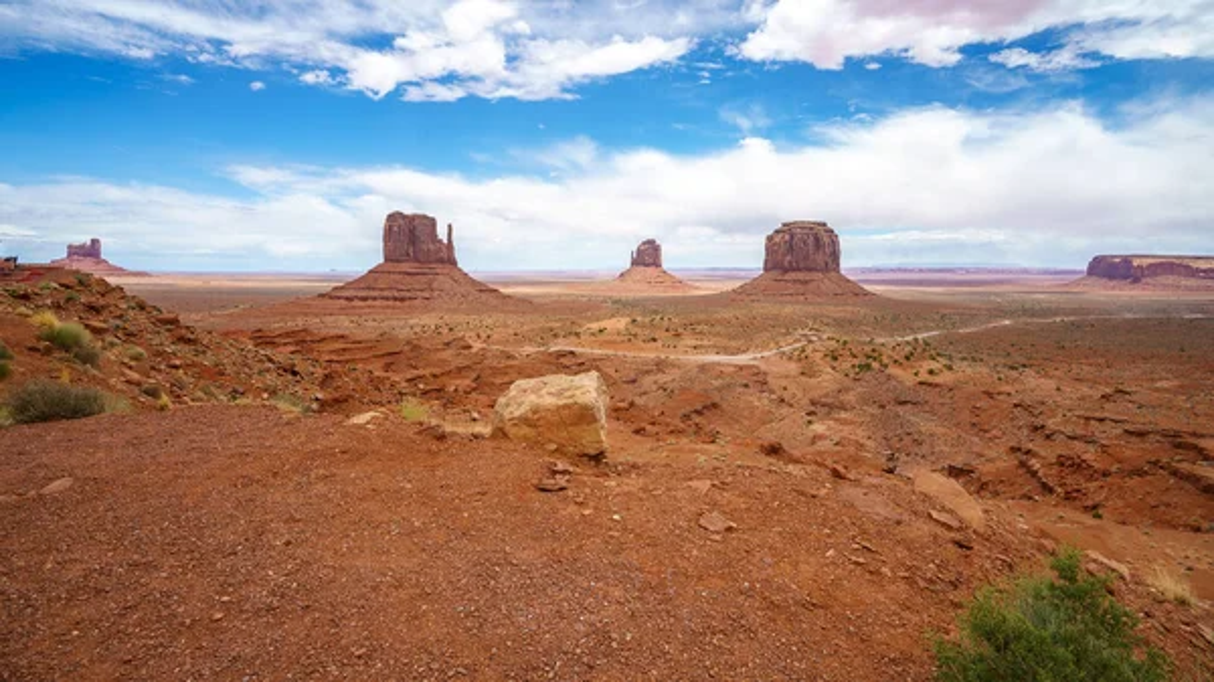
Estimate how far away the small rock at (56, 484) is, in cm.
644.5
